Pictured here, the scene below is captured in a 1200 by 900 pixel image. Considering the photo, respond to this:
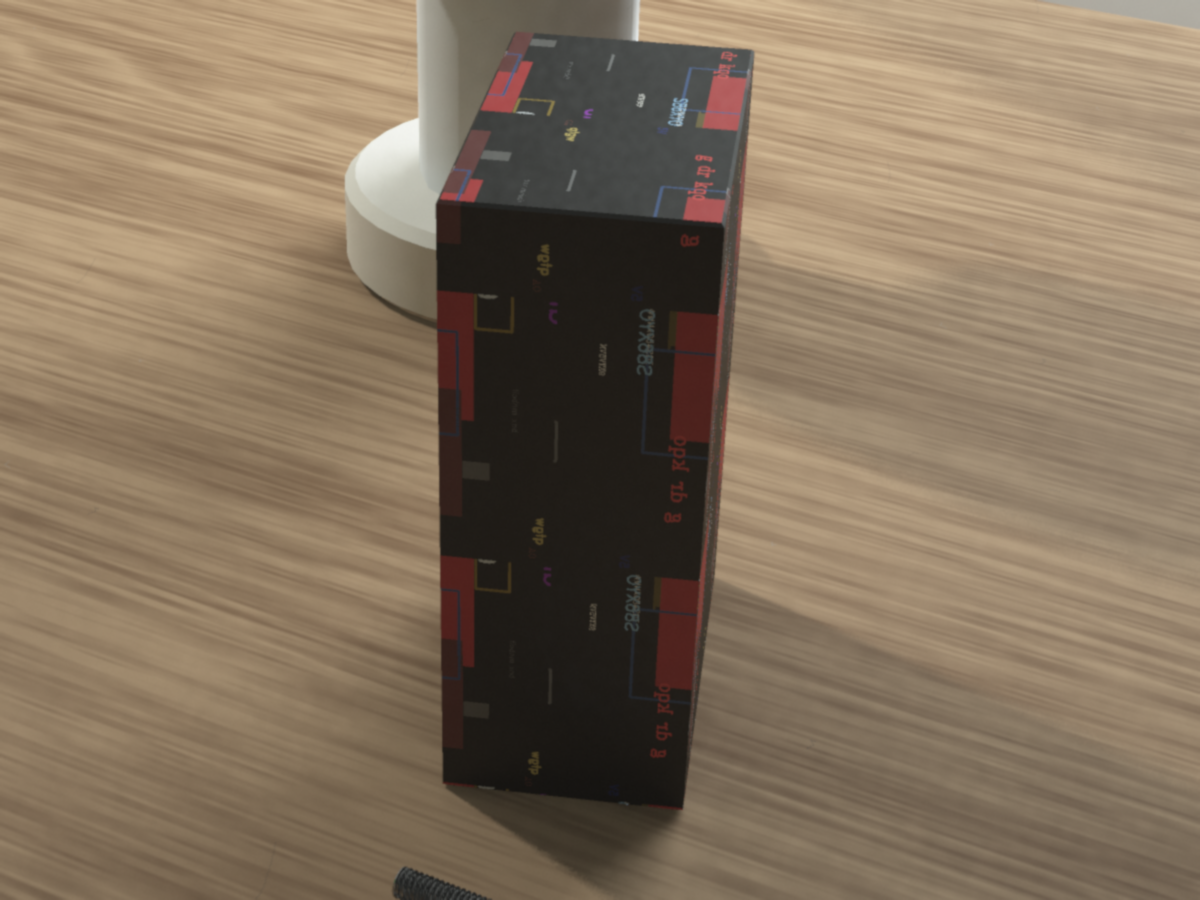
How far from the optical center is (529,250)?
1.407 ft

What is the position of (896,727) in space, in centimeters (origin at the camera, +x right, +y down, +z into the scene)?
(7.9, 7.3, 53.7)

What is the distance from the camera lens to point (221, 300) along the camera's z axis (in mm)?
726

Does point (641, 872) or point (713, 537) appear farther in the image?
point (713, 537)

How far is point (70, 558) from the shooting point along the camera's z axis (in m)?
0.590

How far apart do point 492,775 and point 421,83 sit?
0.988ft

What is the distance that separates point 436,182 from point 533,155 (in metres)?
0.283

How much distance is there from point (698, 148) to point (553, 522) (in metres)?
0.091

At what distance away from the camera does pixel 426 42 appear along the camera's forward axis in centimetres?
70.1

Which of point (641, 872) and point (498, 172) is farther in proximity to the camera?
point (641, 872)

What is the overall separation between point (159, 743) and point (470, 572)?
106mm

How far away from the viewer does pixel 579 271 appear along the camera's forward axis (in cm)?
43.0

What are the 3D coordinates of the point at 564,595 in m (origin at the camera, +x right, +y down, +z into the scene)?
(-0.008, 0.034, 0.475)

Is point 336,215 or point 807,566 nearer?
point 807,566

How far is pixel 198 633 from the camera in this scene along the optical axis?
56.2 cm

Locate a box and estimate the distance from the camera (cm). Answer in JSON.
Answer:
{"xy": [585, 411], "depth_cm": 44.8}

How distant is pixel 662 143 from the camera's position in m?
0.454

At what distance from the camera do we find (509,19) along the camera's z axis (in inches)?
26.58
